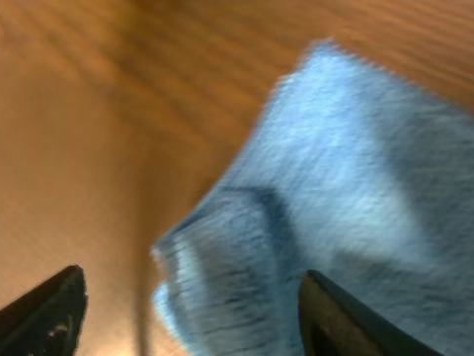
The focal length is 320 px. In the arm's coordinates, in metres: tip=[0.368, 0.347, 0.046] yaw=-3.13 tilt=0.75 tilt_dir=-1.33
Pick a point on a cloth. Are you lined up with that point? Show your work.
Cloth: pixel (358, 194)
Where the gripper would land if lowered vertically: (215, 287)
Offset right in the image ≈ 0.063 m
Offset up in the image ≈ 0.038 m
Image right, in the arm's axes = (cos(yaw), sin(yaw)) = (cos(-3.13), sin(-3.13)) = (-1.000, -0.012)
Image up, in the arm's axes = (-sin(yaw), cos(yaw)) = (0.012, -1.000)
Move = offset right × image right + offset up × image up = 0.063 × (-1.000, -0.012) + 0.038 × (0.012, -1.000) = (-0.063, -0.039) m
Target = tip + move = (0.368, 0.347) + (-0.063, -0.039) = (0.305, 0.308) m
Length of the move = √((-0.063)² + (-0.039)²) = 0.074 m
Lined up (within 0.02 m)? 0.074 ≥ 0.02, so no
